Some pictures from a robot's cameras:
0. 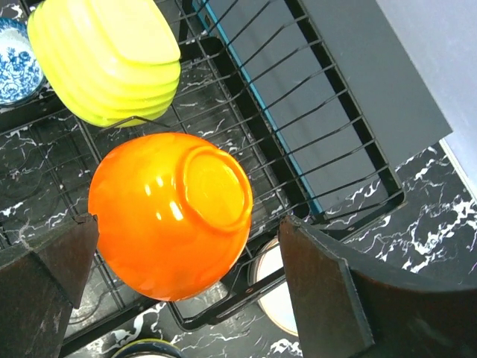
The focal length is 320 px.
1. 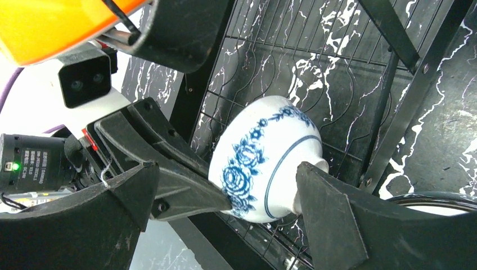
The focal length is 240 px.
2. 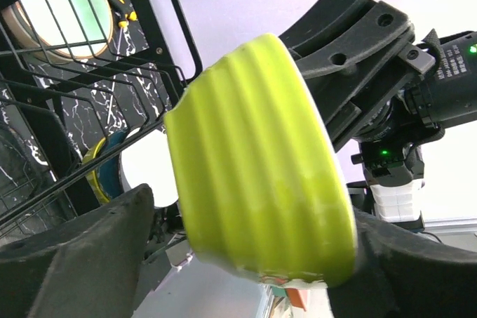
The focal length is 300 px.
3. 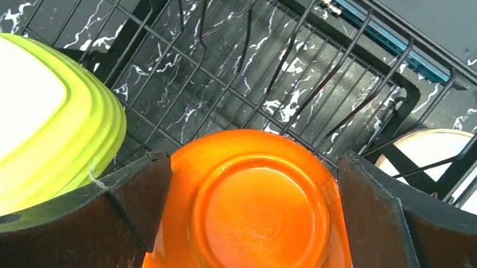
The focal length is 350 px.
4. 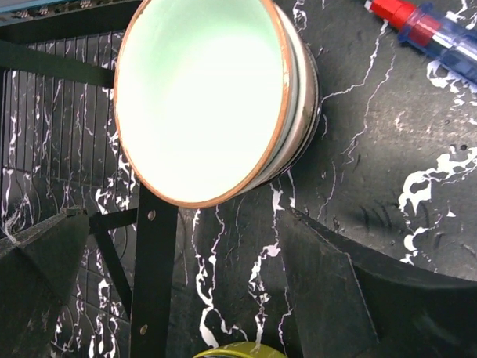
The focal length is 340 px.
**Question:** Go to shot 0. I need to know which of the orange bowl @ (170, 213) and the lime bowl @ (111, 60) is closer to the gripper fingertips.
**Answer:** the orange bowl

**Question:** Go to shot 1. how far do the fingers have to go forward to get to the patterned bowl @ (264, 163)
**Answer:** about 13 mm

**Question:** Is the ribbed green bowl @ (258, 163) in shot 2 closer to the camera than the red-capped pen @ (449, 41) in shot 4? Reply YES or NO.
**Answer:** YES

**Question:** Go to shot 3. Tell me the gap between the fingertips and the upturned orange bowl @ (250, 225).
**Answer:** about 29 mm

